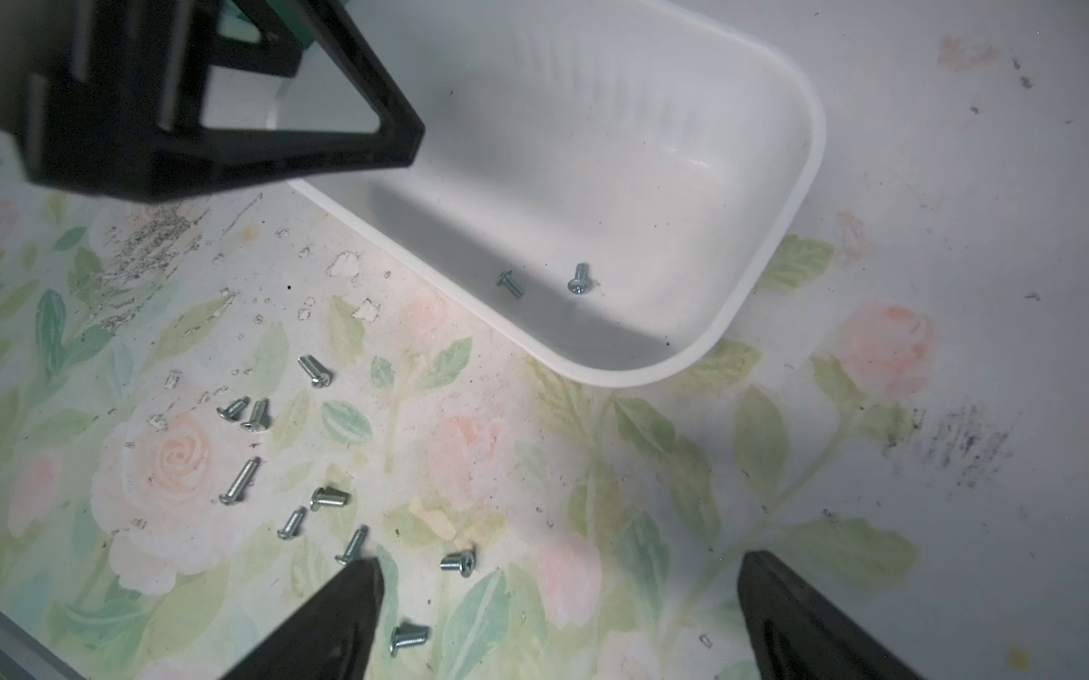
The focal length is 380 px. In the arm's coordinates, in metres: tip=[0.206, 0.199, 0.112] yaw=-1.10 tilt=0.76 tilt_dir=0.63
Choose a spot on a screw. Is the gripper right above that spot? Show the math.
Screw: pixel (232, 497)
Spot straight below the gripper: (578, 519)
Offset right in the picture ≈ -0.195 m
Offset up in the picture ≈ 0.006 m
Picture right, in the arm's axes = (cos(yaw), sin(yaw)) = (cos(-1.10), sin(-1.10)) = (0.454, -0.891)
Picture up, in the arm's axes = (-sin(yaw), cos(yaw)) = (0.891, 0.454)
Move = offset right · picture right + offset up · picture up = -0.195 · (0.454, -0.891) + 0.006 · (0.891, 0.454) = (-0.083, 0.176) m
Target = tip + move = (0.206, 0.199) + (-0.083, 0.176) = (0.123, 0.375) m
Distance to move = √((-0.083)² + 0.176²) = 0.195 m
Lined up (within 0.02 m)? 0.195 ≥ 0.02, so no
